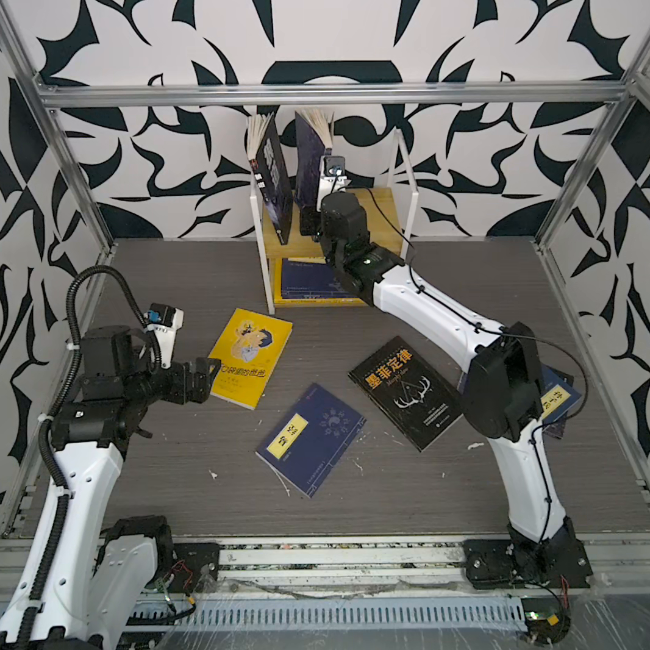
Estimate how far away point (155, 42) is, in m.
0.895
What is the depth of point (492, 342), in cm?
56.2
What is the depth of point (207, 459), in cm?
87.6
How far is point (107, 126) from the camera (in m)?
1.048
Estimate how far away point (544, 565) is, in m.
0.652
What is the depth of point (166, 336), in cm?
69.8
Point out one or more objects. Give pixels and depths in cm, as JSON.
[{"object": "white cable duct", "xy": [462, 614], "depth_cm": 71.6}, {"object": "aluminium frame", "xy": [638, 92], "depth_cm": 90.7}, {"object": "small electronics board", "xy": [547, 621], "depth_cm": 71.4}]
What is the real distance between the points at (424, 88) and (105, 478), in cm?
91.4
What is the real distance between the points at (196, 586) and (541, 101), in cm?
113.9
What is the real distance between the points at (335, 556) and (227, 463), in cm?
25.1
